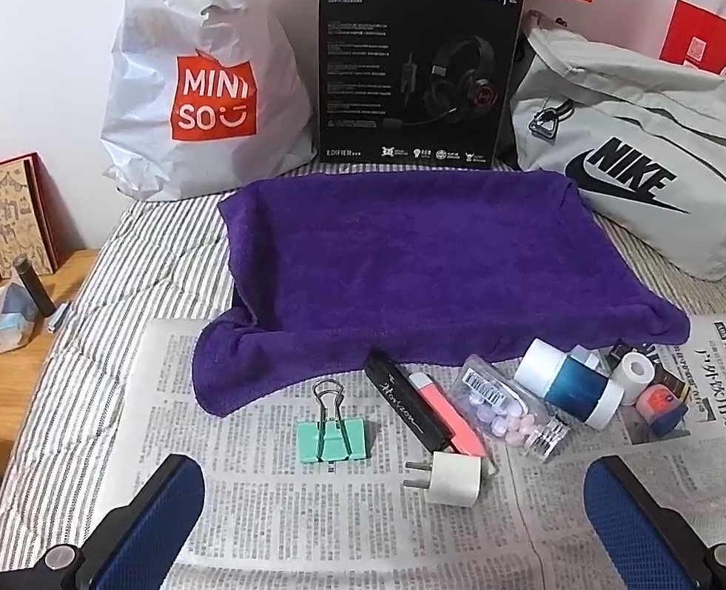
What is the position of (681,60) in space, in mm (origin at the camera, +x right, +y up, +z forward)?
(404, 318, 426)

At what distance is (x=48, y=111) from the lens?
55.1cm

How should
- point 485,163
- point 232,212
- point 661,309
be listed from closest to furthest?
point 661,309 → point 232,212 → point 485,163

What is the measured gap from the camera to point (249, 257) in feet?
1.201

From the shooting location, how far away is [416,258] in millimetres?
406

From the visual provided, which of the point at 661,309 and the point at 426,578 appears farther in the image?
the point at 661,309

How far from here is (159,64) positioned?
38.0cm

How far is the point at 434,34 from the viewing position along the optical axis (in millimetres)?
420

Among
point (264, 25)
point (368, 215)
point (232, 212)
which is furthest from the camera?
point (368, 215)

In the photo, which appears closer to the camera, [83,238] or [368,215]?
[368,215]

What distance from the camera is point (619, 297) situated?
35.4 centimetres

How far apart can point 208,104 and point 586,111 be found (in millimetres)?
403

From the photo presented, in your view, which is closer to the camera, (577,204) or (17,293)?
(577,204)

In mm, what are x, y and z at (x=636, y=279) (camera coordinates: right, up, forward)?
(238, 17, 346)

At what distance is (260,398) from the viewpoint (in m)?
0.308

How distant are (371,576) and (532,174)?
420 mm

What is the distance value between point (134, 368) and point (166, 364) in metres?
0.029

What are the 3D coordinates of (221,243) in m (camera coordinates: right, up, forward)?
(-0.140, 0.051, 0.434)

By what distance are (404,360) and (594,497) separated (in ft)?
0.754

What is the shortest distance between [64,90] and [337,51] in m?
0.438

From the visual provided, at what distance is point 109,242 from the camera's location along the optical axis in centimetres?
44.5

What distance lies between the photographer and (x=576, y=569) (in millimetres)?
209

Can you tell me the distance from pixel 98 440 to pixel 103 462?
2.0 centimetres
